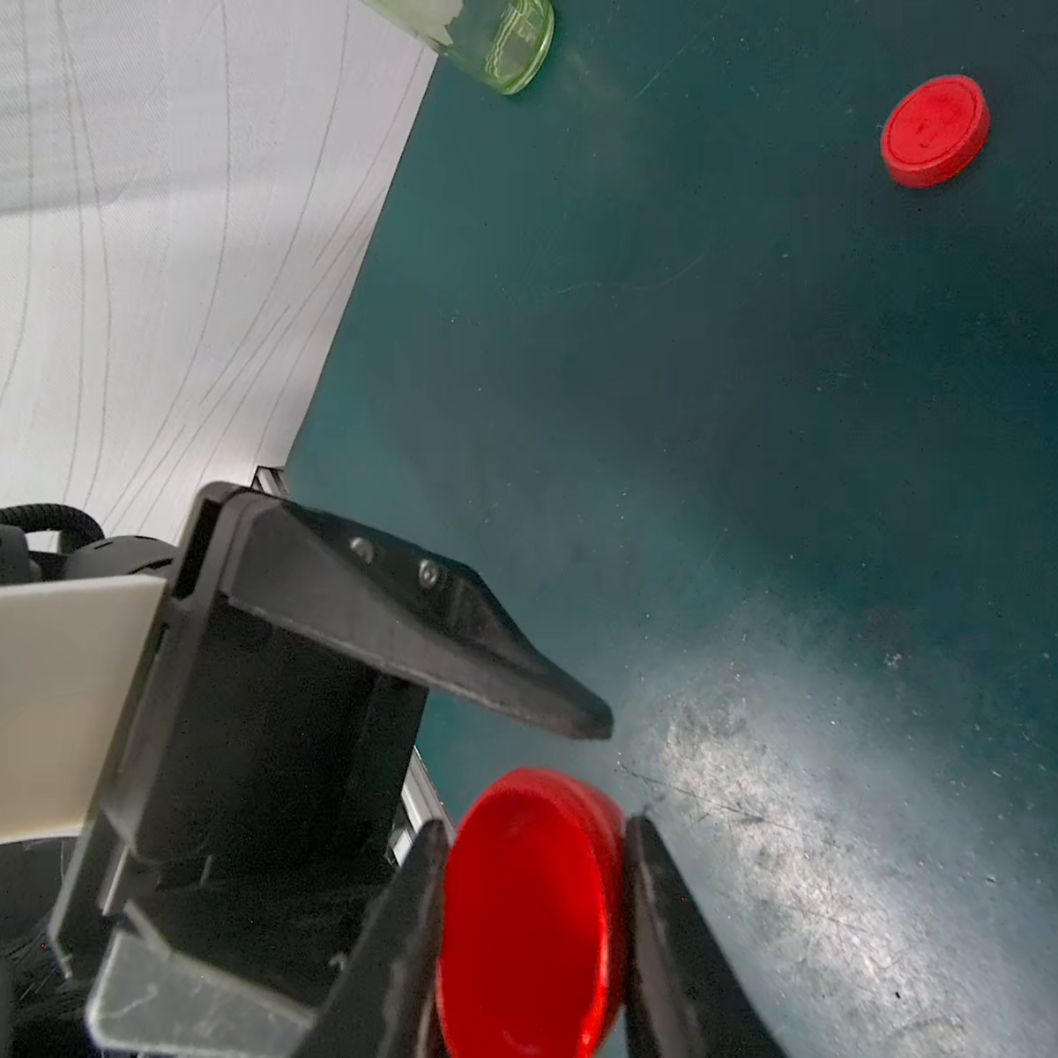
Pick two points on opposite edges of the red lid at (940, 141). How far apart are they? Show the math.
Real size ≈ 3.7 cm
Edges: (913, 91), (958, 174)
Size in pixels = √((958 − 913)² + (174 − 91)²) = 94 px
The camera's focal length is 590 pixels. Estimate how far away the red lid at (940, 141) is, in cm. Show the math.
Depth = focal length × real size ÷ size in pixels = 590 × 3.7 ÷ 94 = 23.2 cm
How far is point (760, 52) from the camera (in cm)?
29.2
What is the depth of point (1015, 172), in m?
0.216
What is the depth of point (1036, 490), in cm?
20.1
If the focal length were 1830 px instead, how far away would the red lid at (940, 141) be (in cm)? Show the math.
Depth = focal length × real size ÷ size in pixels = 1830 × 3.7 ÷ 94 = 72.0 cm
